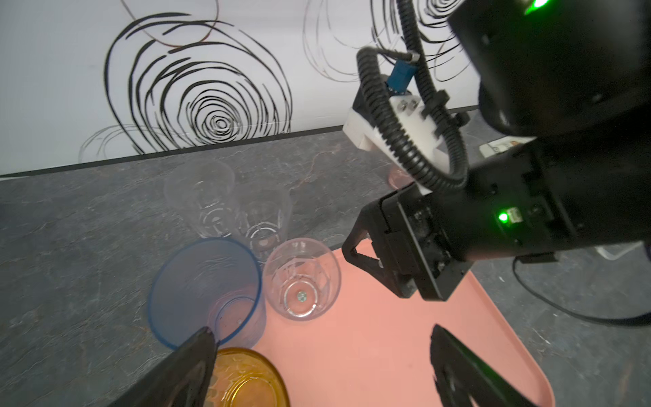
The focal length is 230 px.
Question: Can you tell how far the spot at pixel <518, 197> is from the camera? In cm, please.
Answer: That's 11 centimeters.

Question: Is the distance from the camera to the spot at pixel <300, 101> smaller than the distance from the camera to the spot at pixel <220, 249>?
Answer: No

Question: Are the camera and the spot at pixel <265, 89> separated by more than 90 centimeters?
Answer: No

